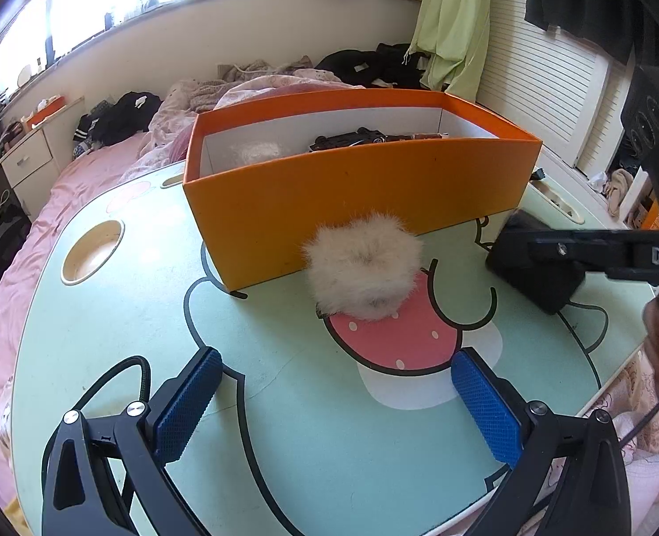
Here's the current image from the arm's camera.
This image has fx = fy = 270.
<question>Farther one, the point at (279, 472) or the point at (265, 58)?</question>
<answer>the point at (265, 58)</answer>
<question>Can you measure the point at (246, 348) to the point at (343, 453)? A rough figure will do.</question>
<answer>63 millimeters</answer>
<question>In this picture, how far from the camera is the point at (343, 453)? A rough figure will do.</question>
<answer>87 millimeters</answer>
